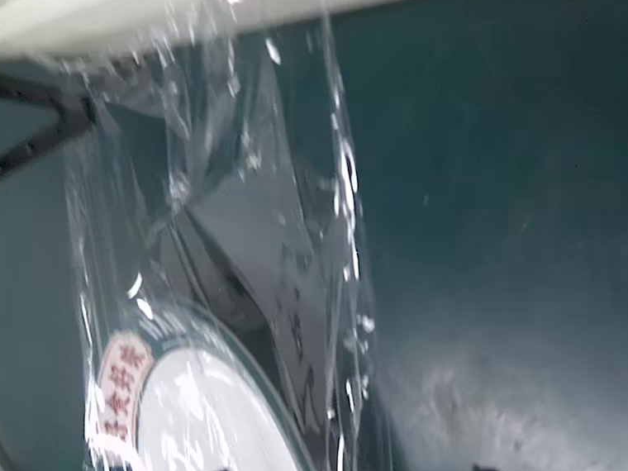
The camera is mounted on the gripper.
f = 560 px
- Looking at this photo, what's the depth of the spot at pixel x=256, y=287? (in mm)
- approx. 240 mm
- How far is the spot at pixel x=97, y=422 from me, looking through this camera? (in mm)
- approx. 332 mm
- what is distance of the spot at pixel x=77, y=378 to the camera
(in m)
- approx. 0.392 m
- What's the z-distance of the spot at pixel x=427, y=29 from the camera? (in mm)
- approx. 169 mm
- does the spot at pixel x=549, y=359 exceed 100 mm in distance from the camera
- yes
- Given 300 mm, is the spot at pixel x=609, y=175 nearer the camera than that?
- yes
